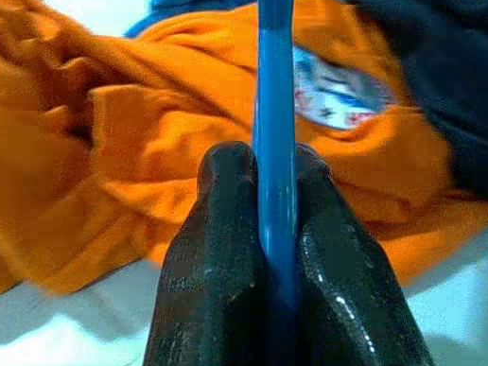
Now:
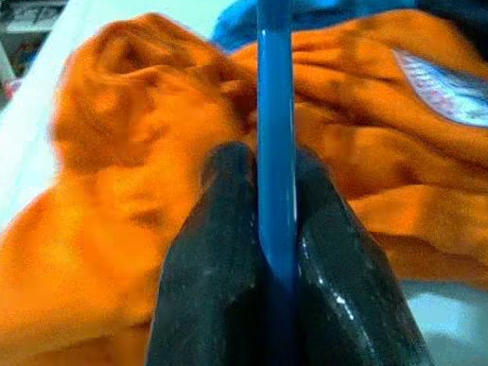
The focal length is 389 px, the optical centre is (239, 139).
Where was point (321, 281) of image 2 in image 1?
on the gripper
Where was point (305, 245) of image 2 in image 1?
on the gripper
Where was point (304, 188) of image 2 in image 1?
on the gripper
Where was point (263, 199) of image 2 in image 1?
on the gripper
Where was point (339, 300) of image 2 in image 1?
on the gripper
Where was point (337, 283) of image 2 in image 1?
on the gripper
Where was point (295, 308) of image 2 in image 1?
on the gripper
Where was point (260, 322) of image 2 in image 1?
on the gripper
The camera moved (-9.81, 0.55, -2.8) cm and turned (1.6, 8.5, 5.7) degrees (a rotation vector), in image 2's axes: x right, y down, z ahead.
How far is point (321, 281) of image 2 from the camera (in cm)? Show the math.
Same point in image 1: it moves with the camera, so can't triangulate
Estimated depth ≈ 5.8 cm
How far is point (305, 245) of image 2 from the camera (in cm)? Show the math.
Same point in image 1: it moves with the camera, so can't triangulate
Estimated depth ≈ 6.3 cm
